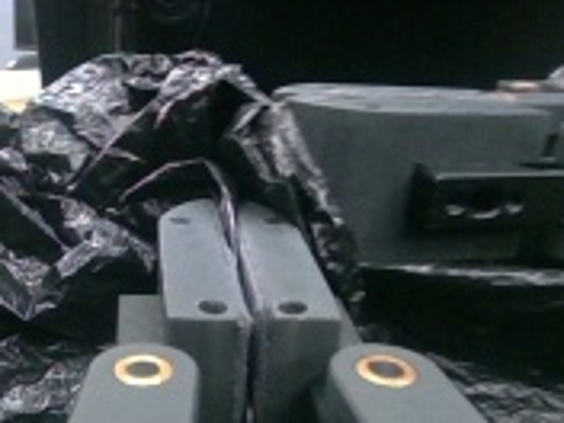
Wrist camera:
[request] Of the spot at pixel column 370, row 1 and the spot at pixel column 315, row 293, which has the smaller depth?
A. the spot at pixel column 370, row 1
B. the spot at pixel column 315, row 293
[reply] B. the spot at pixel column 315, row 293
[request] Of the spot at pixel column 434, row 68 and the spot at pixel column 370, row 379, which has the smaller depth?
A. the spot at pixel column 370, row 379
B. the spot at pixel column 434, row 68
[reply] A. the spot at pixel column 370, row 379
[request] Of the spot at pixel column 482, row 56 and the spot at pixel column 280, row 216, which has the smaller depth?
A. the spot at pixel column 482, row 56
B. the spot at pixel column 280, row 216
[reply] B. the spot at pixel column 280, row 216
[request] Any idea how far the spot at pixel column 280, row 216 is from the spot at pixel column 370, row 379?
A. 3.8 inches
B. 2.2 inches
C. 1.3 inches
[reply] C. 1.3 inches
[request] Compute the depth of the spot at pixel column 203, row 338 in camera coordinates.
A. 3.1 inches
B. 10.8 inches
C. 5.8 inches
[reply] A. 3.1 inches
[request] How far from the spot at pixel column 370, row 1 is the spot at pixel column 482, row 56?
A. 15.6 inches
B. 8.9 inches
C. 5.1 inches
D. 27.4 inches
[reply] B. 8.9 inches
